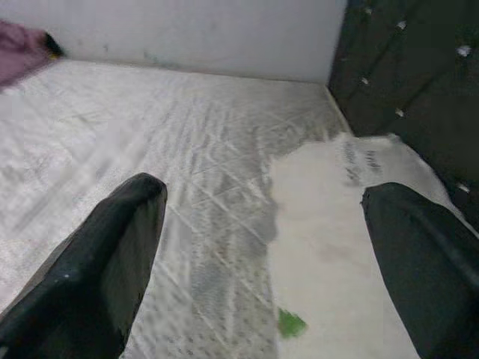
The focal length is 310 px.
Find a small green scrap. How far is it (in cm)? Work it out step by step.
Position in the image: (290, 324)
Edge pixels: (293, 313), (293, 336)
Apparent span = 336 - 313 = 23 px
True span ≈ 2.8 cm
Distance from the camera = focal length * true span / apparent span = 310 * 2.8 / 23 = 37.7 cm
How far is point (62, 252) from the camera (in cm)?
6.1
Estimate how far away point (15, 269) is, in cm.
52.1
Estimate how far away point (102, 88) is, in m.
1.18
